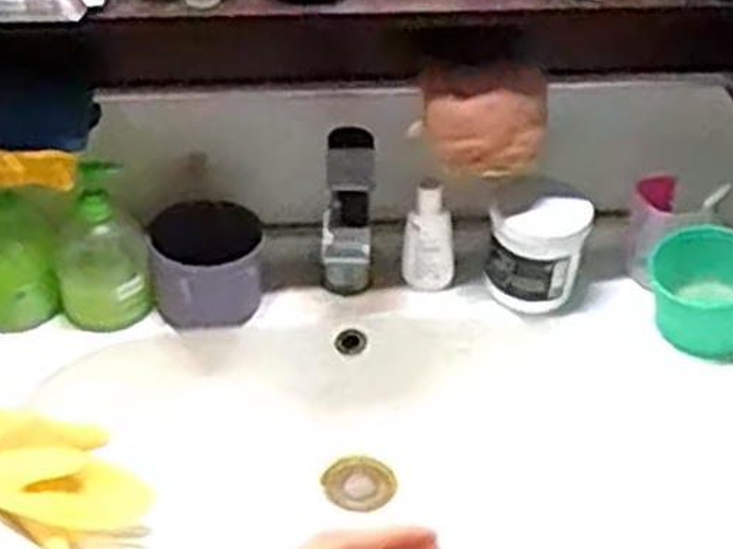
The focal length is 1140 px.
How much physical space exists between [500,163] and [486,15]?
13.5 cm

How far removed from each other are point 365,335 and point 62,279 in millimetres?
288

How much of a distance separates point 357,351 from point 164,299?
0.633 ft

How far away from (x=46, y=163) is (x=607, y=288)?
0.562 metres

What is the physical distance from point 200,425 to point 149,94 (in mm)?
304

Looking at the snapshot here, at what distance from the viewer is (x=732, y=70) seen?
1.052 metres

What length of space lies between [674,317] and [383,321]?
0.912 ft

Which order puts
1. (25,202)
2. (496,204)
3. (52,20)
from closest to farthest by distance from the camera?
(52,20) < (25,202) < (496,204)

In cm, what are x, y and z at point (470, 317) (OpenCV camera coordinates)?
(10.2, 4.2, 112.1)

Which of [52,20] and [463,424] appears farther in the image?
[463,424]

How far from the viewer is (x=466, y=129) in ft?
3.401

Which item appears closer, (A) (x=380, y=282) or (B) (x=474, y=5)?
(B) (x=474, y=5)

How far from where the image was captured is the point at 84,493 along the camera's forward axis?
3.039 feet

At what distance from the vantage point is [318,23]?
3.270 feet

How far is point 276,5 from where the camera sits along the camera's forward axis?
3.148 ft

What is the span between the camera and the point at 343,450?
1.092 metres

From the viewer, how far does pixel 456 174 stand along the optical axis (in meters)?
1.035

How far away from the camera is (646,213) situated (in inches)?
45.15

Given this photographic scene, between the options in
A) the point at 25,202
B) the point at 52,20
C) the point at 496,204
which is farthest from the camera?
the point at 496,204

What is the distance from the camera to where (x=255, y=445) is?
42.09 inches

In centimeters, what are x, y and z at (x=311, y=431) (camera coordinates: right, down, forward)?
(-5.2, 14.8, 108.9)

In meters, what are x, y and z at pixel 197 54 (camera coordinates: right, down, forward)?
(-0.146, -0.190, 0.982)

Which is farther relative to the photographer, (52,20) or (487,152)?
(487,152)
